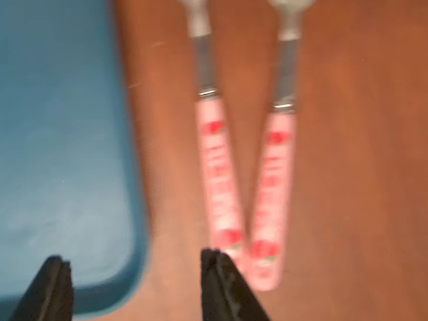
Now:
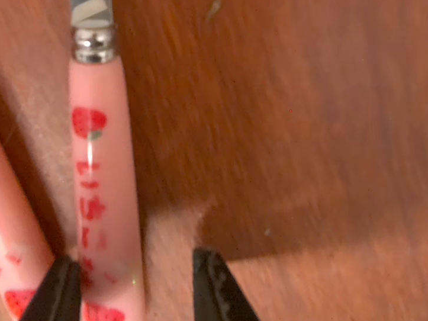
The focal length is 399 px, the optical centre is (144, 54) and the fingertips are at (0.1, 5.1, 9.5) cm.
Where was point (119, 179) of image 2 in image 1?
[289, 168]
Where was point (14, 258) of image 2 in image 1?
[234, 208]
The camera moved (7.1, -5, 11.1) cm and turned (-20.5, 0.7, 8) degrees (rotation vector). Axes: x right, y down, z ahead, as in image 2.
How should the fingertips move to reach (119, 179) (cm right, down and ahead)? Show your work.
In image 1: (289, 168)
Lens distortion: small
Corrected for the turn = (289, 168) rotated by (20.5, -0.7, -8) degrees = (284, 2)
Parallax in y = 2 − 179 = -177 px
Pixels from centre = 2 − 54 = -52 px
Depth = (focal length × move down − pixels from centre × move ahead) / parallax = (399 × (-5) − (-52) × 11.1) / (-177) = (-1995 − (-577.2)) / (-177) = -1417.8 / (-177) = 8.0 cm
Right of the camera ≈ -0.5 cm
Down from the camera ≈ 2.3 cm
From the fingertips = (right, down, depth) − fingertips = (-0.5, 2.3, 8.0) − (0.1, 5.1, 9.5) = (-0.6, -2.8, -1.5) cm
Would closing now pinch that exact spot? no
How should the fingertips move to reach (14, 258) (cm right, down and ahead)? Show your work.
In image 1: (234, 208)
Lens distortion: small
Corrected for the turn = (234, 208) rotated by (20.5, -0.7, -8) degrees = (233, 46)
Parallax in x = 233 − 14 = 219 px
Pixels from centre = 233 − 144 = 89 px
Depth = (focal length × move right − pixels from centre × move ahead) / parallax = (399 × 7.1 − 89 × 11.1) / 219 = (2832.9 − 987.9) / 219 = 1845 / 219 = 8.4 cm
Right of the camera ≈ -2.7 cm
Down from the camera ≈ 4.0 cm
From the fingertips = (right, down, depth) − fingertips = (-2.7, 4.0, 8.4) − (0.1, 5.1, 9.5) = (-2.8, -1.1, -1.1) cm
Would closing now pinch that exact spot? maybe
